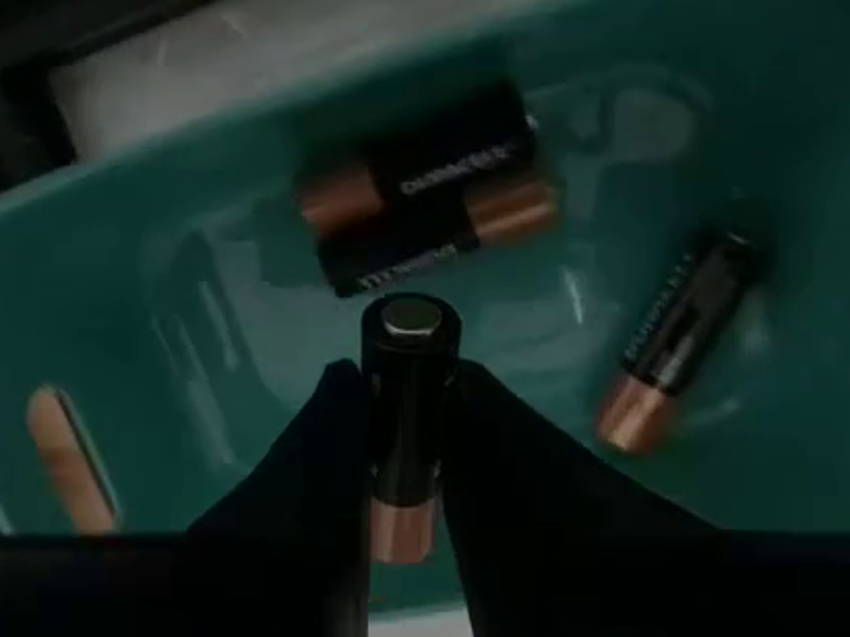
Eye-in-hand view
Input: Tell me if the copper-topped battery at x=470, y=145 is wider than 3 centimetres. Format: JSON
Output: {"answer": false}
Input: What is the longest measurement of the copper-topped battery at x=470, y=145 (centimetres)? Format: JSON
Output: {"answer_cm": 5}
